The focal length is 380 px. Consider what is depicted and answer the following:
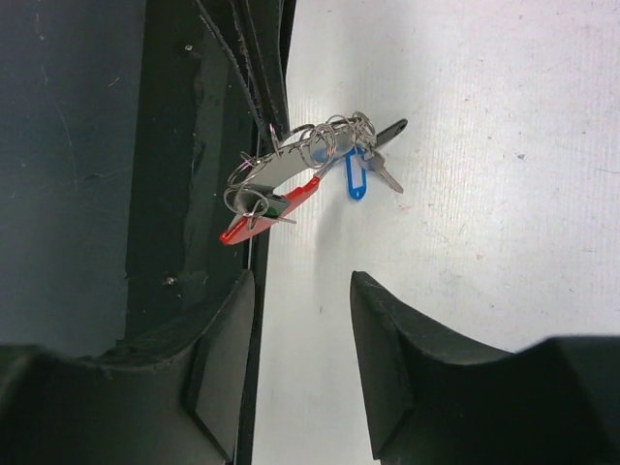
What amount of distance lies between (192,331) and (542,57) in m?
0.373

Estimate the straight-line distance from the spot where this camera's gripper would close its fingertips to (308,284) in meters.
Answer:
0.218

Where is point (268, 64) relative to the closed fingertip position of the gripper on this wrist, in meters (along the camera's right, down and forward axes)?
(-0.013, -0.084, 0.000)

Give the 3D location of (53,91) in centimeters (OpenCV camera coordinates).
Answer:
(-29.2, -16.1, 43.3)

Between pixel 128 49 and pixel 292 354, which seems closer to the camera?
pixel 292 354

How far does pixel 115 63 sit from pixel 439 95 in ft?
1.129

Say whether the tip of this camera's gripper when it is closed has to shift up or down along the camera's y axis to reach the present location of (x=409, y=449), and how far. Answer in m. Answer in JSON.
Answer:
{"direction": "down", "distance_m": 0.025}

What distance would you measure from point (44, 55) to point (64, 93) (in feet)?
0.182

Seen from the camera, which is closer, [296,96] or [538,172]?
[538,172]

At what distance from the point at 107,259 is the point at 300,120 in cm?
25.6

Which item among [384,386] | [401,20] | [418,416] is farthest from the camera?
[401,20]

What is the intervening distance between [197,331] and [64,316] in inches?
16.74

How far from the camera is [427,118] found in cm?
34.5

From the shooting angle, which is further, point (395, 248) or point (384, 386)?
point (395, 248)

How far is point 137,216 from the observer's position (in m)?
0.406

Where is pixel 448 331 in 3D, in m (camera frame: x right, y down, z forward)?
(0.032, 0.023, 0.086)

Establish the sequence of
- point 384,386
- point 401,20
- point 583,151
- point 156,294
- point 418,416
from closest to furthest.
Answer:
1. point 418,416
2. point 384,386
3. point 583,151
4. point 401,20
5. point 156,294

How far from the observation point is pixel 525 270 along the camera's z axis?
32.4cm

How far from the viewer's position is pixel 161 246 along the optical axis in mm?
399

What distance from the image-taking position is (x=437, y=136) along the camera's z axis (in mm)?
343

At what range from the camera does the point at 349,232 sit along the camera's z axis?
1.174ft

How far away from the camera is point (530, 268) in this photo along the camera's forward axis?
0.323 meters

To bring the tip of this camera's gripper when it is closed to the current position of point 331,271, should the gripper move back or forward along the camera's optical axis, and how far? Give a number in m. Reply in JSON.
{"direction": "forward", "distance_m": 0.211}

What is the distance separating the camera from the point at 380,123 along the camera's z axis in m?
0.354

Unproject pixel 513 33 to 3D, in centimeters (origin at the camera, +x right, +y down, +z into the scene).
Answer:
(18.1, -17.3, 33.1)

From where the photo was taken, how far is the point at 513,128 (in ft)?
1.079

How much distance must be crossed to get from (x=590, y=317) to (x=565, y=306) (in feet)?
0.067
